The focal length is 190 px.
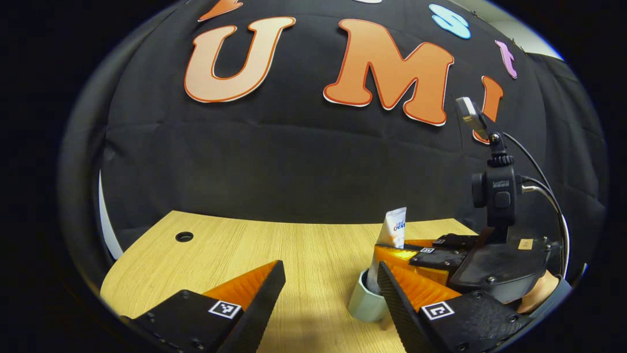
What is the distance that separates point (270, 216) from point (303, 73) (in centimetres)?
45.9

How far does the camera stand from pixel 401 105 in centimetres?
43.7

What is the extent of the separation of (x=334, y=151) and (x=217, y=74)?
41.5cm

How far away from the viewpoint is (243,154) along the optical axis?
45.9 centimetres

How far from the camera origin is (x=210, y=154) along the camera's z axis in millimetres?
451

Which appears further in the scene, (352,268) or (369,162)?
(369,162)

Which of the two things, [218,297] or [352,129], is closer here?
[218,297]

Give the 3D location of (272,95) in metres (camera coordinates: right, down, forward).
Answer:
(-0.106, -0.229, 0.417)

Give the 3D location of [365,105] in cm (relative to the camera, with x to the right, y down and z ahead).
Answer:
(12.9, -21.1, 43.2)

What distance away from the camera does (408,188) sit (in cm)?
51.7

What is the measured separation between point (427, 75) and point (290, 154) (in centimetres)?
49.5

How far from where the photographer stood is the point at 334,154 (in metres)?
0.476

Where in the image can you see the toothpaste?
(391, 232)

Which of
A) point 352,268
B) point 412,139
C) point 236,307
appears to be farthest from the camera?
point 412,139

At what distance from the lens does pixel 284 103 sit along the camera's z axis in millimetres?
425

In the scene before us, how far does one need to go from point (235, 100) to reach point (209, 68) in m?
0.161

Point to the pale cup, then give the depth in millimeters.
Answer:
(365, 302), 200 millimeters

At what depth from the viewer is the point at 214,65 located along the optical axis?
376 millimetres

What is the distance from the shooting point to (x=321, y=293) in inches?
10.93
